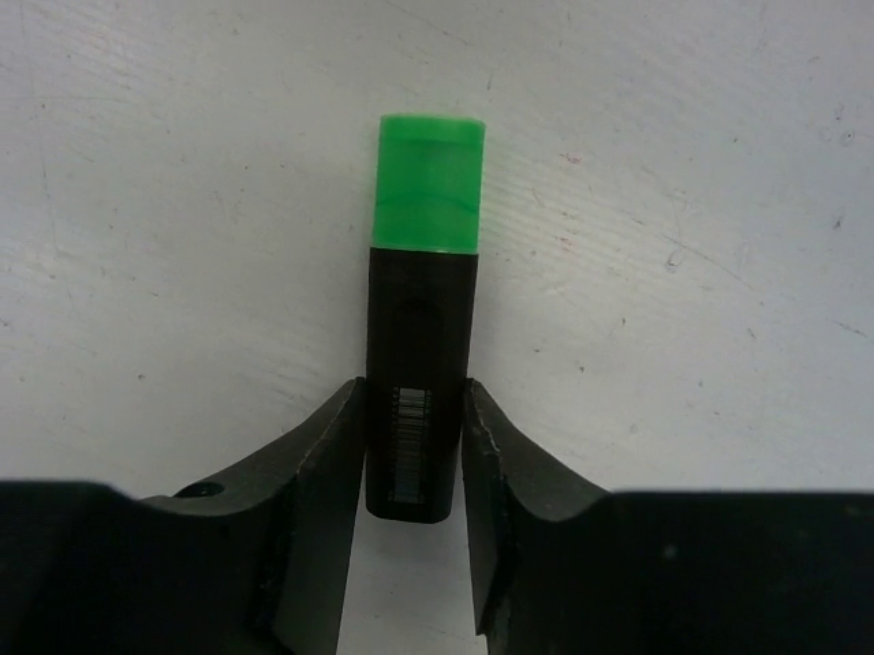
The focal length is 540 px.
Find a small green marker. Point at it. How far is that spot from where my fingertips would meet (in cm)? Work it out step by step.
Where the fingertips would meet: pixel (414, 395), depth ≈ 14.9 cm
Small green marker: pixel (429, 173), depth ≈ 12.7 cm
Ahead = object depth - fingertip depth = 12.7 - 14.9 = -2.2 cm
Right of the fingertips ≈ 0.4 cm
Down from the fingertips ≈ -5.5 cm
Distance = √(ahead² + right² + down²) = √((-2.2)² + 0.4² + (-5.5)²) = 5.9 cm
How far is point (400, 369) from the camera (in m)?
0.136
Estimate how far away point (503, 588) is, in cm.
6.1
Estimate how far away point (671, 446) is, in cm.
15.6
